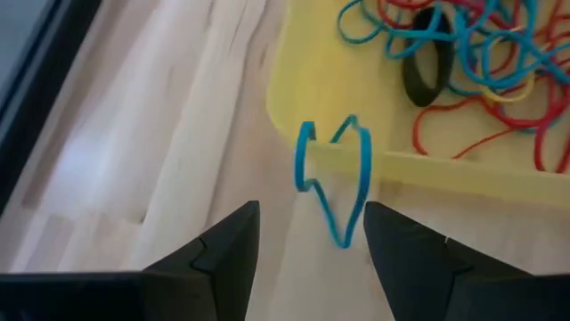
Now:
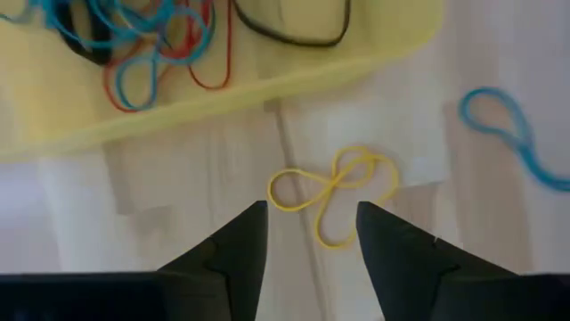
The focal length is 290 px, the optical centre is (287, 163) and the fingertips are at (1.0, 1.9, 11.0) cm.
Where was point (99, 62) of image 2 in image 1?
[416, 104]
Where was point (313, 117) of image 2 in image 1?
out of view
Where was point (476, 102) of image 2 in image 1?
out of view
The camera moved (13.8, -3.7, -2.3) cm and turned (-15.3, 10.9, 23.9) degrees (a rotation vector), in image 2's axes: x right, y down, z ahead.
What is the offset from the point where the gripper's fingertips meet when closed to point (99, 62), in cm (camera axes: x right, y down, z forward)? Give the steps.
Same point in image 1: (416, 104)
Lens distortion: small
Corrected for the turn = (416, 104) rotated by (15.3, -10.9, -23.9) degrees = (314, -16)
Disparity in x = 314 - 99 = 215 px
Pixels from centre = 314 - 287 = 27 px
Depth = (focal length * move right - pixels from centre * move ahead) / disparity = (290 * 13.8 - 27 * (-2.3)) / 215 = (4002 - (-62.1)) / 215 = 4064.1 / 215 = 18.9 cm
Right of the camera ~ -12.5 cm
Down from the camera ~ -6.6 cm
Offset = (right, down, depth) - fingertips = (-12.5, -6.6, 18.9) - (1.0, 1.9, 11.0) = (-13.5, -8.5, 7.9) cm
Would the fingertips close on that exact spot? no
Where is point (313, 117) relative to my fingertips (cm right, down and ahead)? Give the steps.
Same point in image 1: out of view, so can't triangulate
Depth by eye ~ 18.7 cm
Right of the camera = (x - centre x) * depth / focal length = (313 - 287) * 18.7 / 290 = 1.7 cm
Down from the camera = (y - centre y) * depth / focal length = (117 - 163) * 18.7 / 290 = -3.0 cm
Offset = (right, down, depth) - fingertips = (1.7, -3.0, 18.7) - (1.0, 1.9, 11.0) = (0.7, -4.9, 7.7) cm
Would the fingertips close on that exact spot? no
